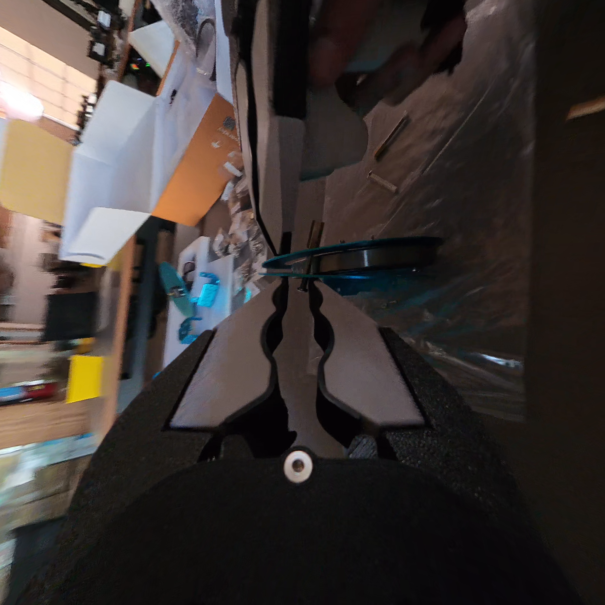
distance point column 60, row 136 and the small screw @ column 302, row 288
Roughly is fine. 684 cm.
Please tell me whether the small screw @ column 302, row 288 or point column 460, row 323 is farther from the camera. Point column 460, row 323.
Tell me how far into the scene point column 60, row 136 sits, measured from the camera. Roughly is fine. 454 cm.
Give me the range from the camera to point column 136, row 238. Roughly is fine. 118 cm.
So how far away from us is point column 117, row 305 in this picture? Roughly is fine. 110 cm.
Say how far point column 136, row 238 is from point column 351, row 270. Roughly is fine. 134 cm.
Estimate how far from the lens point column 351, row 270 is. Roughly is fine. 13 cm.
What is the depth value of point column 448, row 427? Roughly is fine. 6 cm.
